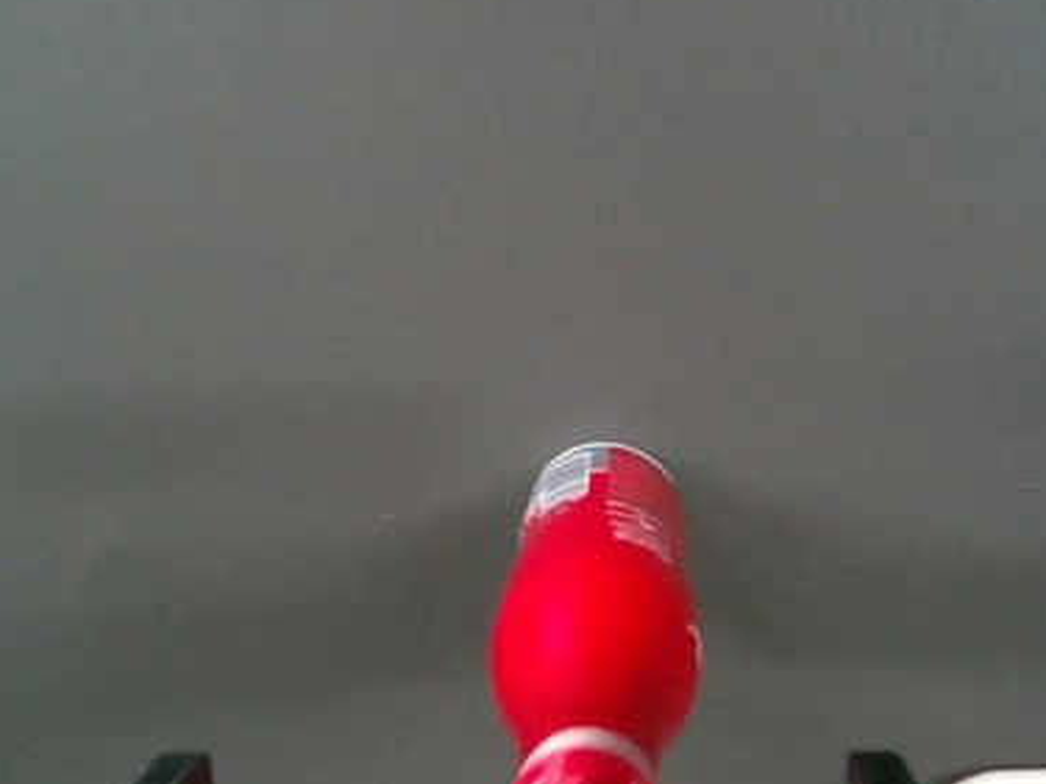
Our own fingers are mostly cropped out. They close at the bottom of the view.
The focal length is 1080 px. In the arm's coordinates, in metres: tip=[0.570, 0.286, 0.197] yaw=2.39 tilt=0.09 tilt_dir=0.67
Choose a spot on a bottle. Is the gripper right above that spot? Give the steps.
Bottle: at (593, 632)
Going straight down, the gripper lands at: (556, 502)
Gap right in the image: about 0.010 m
Gap up in the image: about -0.010 m
Image right, in the arm's axes = (cos(yaw), sin(yaw)) = (cos(2.39), sin(2.39)) = (-0.731, 0.683)
Image up, in the arm's axes = (-sin(yaw), cos(yaw)) = (-0.683, -0.731)
Move = gap right * image right + gap up * image up = 0.010 * (-0.731, 0.683) + (-0.010) * (-0.683, -0.731) = (0.000, 0.014) m
Target = tip + move = (0.570, 0.286) + (0.000, 0.014) = (0.570, 0.300) m
Distance to move = sqrt(0.000^2 + 0.014^2) = 0.014 m
Lined up (within 0.02 m)? 0.014 < 0.02, so yes
